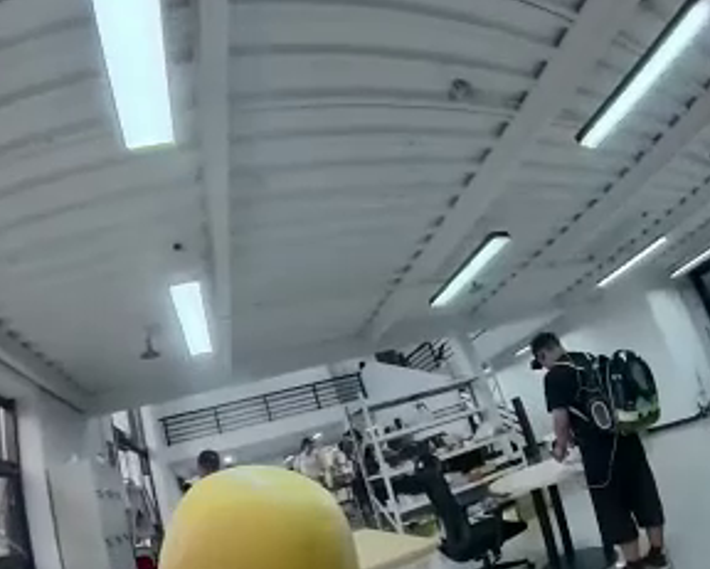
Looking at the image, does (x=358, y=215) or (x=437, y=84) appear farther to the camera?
(x=358, y=215)

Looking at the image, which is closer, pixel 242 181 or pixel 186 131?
pixel 186 131

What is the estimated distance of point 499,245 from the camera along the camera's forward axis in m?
2.98

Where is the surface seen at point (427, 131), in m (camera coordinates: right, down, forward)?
(0.429, -0.884, 2.244)

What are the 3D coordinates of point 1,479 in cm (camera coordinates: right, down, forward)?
(-268.9, 132.6, 174.3)

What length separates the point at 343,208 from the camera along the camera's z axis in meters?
2.57

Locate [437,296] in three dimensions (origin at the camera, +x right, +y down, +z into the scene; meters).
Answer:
(0.779, 0.101, 3.635)

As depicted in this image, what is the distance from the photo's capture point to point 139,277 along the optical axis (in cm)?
226.8

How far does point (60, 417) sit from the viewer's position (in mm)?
2648

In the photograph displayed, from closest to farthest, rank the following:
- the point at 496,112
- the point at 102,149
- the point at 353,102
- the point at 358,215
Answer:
the point at 102,149, the point at 353,102, the point at 496,112, the point at 358,215

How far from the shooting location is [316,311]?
12.445 ft

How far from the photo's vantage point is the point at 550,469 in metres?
2.26

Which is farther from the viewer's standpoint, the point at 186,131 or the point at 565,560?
the point at 565,560

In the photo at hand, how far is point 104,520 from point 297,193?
283.9 centimetres

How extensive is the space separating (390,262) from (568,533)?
99.93 inches

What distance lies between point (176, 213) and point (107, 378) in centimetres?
244.9

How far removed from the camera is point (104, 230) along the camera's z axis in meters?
1.81

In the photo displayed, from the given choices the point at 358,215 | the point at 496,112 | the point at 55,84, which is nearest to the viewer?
the point at 55,84

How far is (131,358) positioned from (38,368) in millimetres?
919

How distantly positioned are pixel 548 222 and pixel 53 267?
4.18 metres

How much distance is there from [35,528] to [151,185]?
2721mm

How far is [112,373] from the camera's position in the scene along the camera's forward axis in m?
3.19

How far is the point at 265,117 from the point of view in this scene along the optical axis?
68.77 inches
